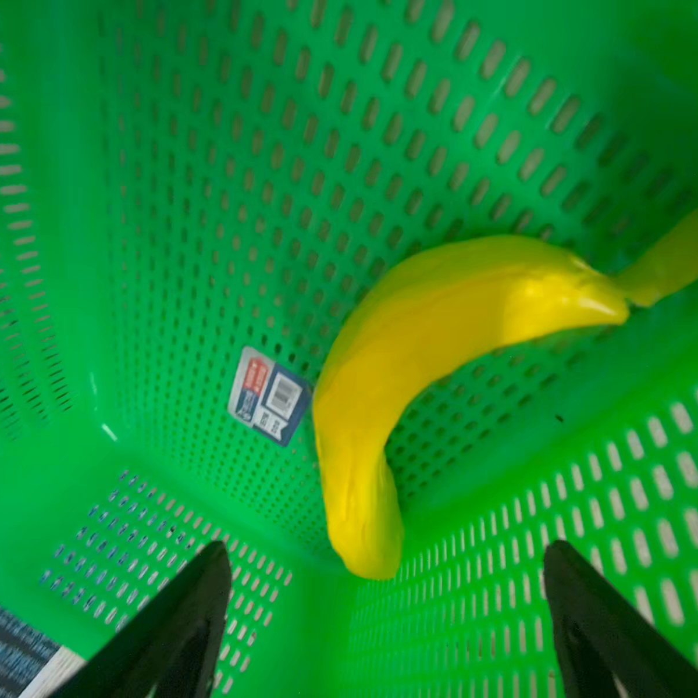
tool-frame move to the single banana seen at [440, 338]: right by 0.014 m, then up by 0.038 m, then forward by 0.042 m
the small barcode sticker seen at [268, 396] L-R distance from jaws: left by 0.061 m
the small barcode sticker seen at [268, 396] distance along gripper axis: 0.100 m
